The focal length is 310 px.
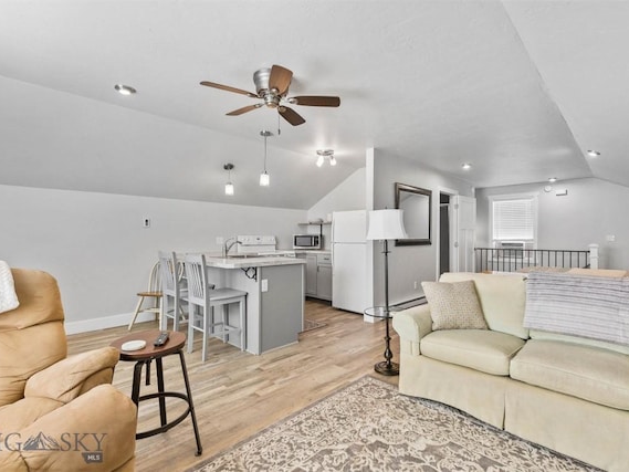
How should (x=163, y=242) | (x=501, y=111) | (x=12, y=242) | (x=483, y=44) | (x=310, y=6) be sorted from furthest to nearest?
(x=163, y=242) → (x=12, y=242) → (x=501, y=111) → (x=483, y=44) → (x=310, y=6)

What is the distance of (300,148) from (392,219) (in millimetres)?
2345

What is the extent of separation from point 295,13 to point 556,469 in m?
2.91

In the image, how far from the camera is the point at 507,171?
19.5 feet

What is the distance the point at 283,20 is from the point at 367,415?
8.49ft

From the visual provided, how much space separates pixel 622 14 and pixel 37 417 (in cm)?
314

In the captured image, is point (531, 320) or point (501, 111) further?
point (501, 111)

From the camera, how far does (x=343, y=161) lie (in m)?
5.49

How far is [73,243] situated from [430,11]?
4.60m

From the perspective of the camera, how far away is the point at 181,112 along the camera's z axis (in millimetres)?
3414

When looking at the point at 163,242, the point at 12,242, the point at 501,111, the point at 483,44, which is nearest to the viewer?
the point at 483,44

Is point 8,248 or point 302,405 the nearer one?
point 302,405

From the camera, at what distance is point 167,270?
396 centimetres

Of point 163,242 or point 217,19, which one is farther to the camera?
point 163,242

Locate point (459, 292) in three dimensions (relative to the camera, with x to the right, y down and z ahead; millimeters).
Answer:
(1210, 469, 2566)

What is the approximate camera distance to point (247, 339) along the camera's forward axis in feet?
11.2

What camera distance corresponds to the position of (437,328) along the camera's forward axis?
8.09 feet

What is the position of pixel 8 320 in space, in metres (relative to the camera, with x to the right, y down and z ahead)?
(-1.55, 0.43, 1.66)

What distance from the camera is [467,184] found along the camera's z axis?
7.05 m

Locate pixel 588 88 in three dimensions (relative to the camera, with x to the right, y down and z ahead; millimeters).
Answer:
(1947, -1042, 2150)

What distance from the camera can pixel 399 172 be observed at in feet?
16.8

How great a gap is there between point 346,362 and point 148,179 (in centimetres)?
353

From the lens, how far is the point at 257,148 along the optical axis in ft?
15.0
